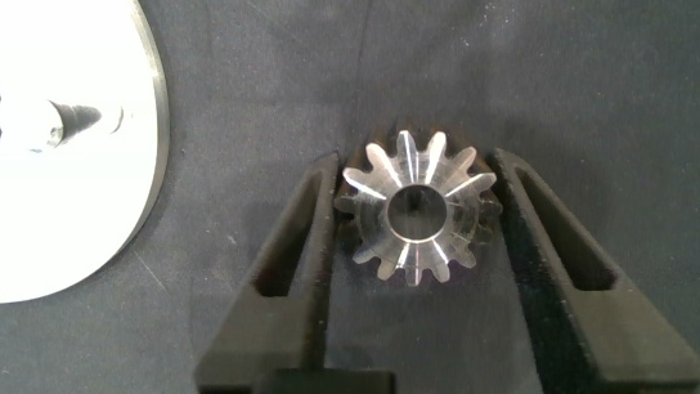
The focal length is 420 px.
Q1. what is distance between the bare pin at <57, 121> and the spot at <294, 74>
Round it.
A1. about 2 in

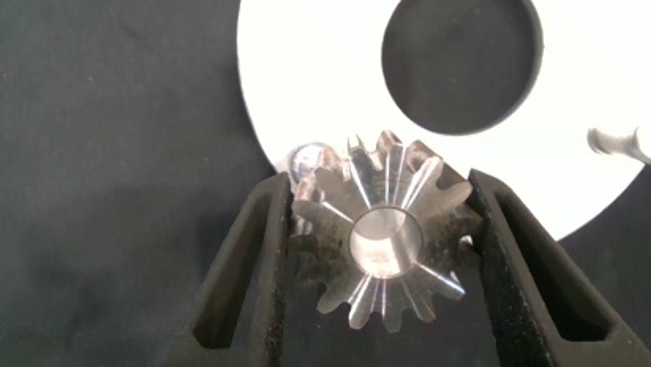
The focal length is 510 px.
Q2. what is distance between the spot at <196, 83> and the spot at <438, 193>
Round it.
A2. about 4 in

